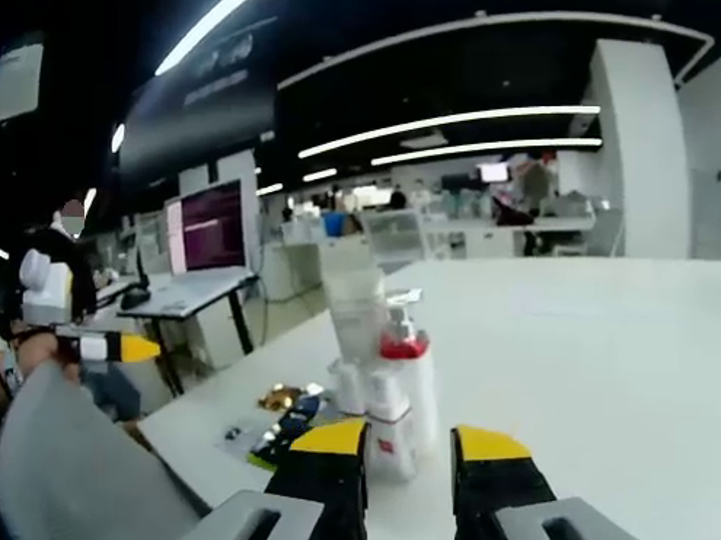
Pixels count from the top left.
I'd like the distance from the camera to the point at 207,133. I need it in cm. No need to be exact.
65 cm
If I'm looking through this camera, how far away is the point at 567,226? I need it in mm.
2177 mm
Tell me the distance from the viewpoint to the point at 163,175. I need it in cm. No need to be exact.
71 cm
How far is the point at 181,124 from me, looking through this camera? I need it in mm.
663 mm
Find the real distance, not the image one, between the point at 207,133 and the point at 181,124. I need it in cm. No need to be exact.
12 cm
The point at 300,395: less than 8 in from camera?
nope
